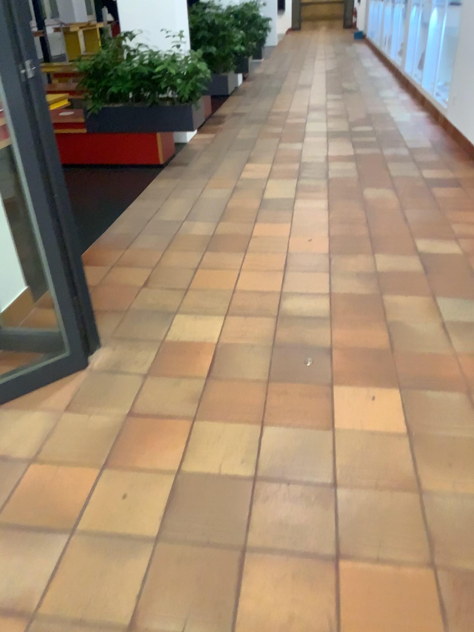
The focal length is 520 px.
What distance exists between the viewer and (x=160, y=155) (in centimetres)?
487

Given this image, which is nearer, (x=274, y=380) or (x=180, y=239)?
(x=274, y=380)

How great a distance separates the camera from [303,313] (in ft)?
8.40

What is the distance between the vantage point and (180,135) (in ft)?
15.8

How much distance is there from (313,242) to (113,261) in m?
1.25

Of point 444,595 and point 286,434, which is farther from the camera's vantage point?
point 286,434

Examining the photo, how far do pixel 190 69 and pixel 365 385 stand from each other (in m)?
3.56

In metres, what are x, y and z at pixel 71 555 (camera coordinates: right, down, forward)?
(-0.46, 0.69, 1.47)

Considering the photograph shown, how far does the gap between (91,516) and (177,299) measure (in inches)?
52.9

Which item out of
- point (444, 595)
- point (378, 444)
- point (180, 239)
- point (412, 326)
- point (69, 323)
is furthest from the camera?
point (180, 239)

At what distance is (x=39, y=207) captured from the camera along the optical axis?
1.91 meters

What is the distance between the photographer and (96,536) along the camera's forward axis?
1.52 m

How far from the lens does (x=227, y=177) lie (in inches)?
180

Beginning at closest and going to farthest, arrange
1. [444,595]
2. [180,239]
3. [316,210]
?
[444,595] → [180,239] → [316,210]

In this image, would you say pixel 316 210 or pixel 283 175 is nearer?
pixel 316 210

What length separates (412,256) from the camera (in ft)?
10.1

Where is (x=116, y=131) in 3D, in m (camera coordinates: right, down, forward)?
(-1.06, -1.58, 4.63)

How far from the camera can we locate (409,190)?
4.12 meters

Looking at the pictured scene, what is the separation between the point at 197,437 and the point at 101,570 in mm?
554

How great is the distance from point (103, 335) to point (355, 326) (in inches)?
46.5

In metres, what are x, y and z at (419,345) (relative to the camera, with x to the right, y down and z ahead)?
(0.81, 0.16, 2.29)

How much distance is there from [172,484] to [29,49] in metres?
1.49

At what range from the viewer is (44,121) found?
1844 mm
